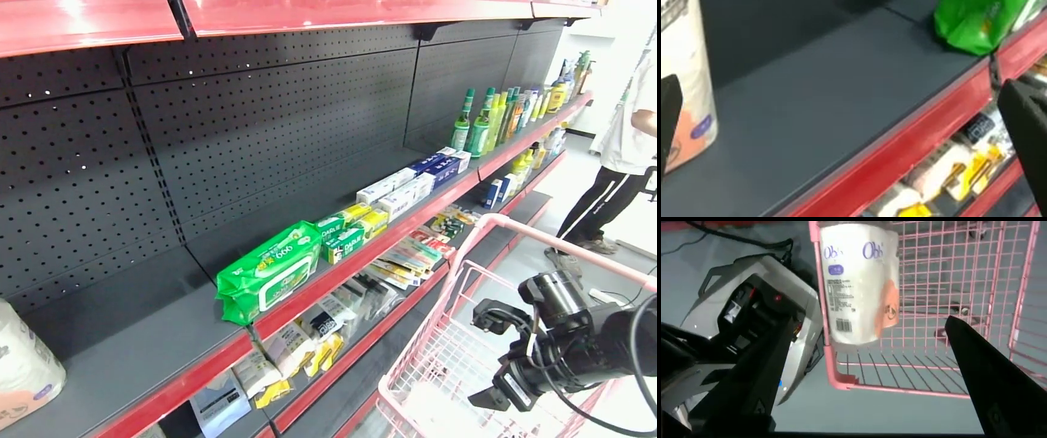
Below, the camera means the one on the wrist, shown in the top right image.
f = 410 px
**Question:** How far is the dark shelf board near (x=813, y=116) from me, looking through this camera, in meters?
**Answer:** 0.355 meters

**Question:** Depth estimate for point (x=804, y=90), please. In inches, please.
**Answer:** 15.0 inches

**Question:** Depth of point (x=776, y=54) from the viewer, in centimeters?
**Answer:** 42.0 centimeters

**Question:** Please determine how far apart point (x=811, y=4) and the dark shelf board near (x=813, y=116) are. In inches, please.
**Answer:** 7.8 inches

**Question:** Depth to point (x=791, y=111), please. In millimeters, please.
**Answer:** 360 millimeters

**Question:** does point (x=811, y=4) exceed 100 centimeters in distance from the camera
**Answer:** no

